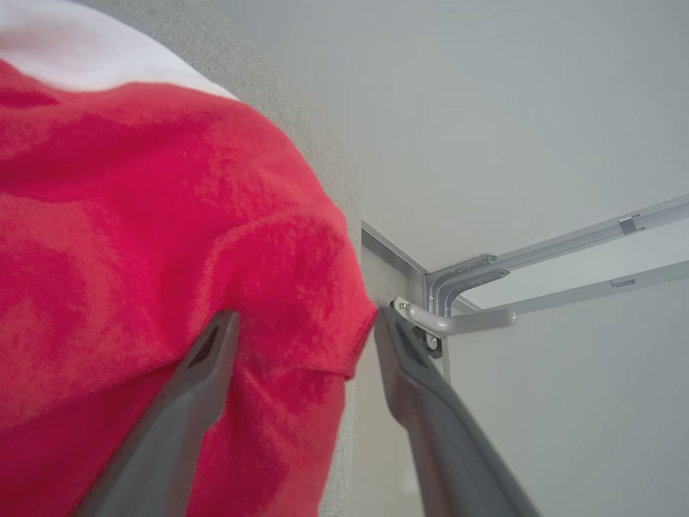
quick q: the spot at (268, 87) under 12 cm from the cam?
no

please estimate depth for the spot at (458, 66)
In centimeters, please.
47.1 cm

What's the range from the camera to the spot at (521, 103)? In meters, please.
0.501 m

